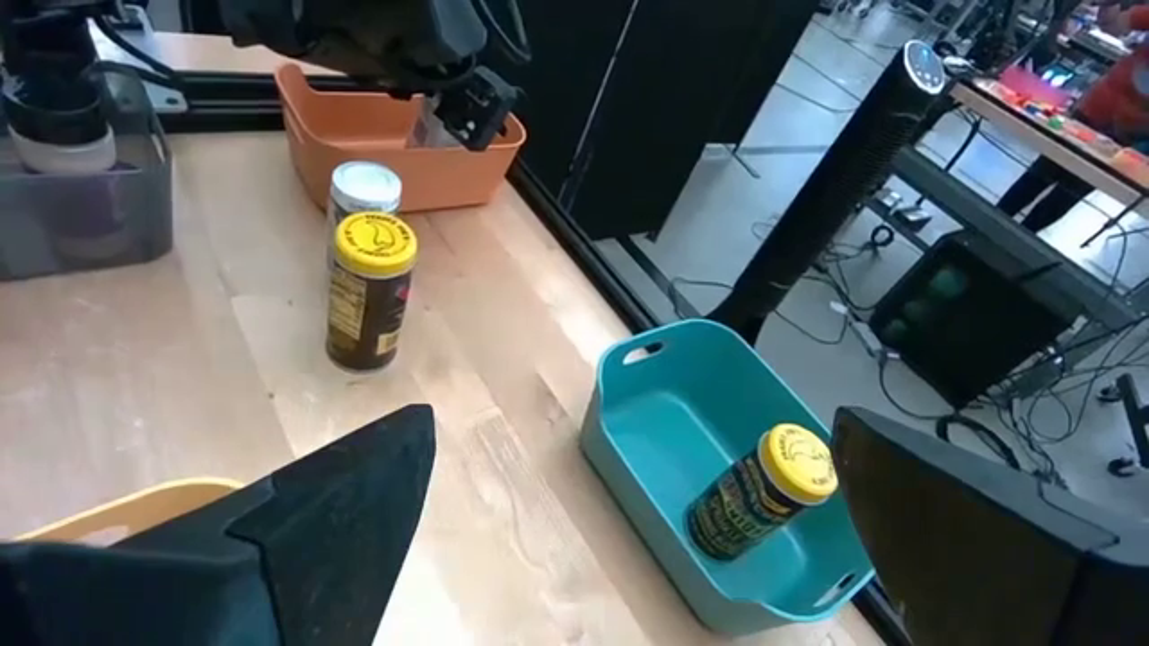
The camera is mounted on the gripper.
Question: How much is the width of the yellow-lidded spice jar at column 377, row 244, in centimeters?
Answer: Probably around 5.0cm.

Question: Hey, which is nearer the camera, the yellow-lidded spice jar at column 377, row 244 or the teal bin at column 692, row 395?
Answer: The yellow-lidded spice jar sits closer.

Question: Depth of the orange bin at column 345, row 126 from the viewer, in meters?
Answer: Close to 0.569m.

